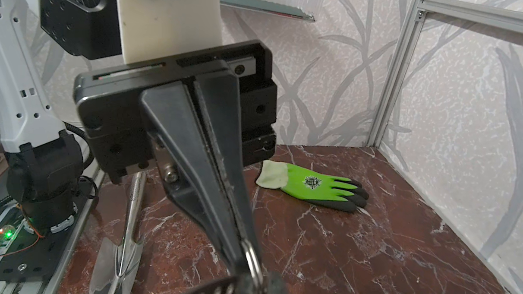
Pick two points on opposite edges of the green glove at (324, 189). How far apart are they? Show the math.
True size ≈ 23.3 cm
Edge pixels: (260, 173), (366, 200)
Apparent size = √((366 - 260)² + (200 - 173)²) = 109 px
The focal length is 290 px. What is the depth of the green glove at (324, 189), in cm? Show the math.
Distance from the camera = focal length × true size / apparent size = 290 × 23.3 / 109 = 62.0 cm
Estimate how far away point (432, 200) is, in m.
0.68
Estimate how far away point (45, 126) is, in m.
0.40
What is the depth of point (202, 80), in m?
0.14
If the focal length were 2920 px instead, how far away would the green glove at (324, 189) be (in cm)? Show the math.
Distance from the camera = focal length × true size / apparent size = 2920 × 23.3 / 109 = 624.2 cm
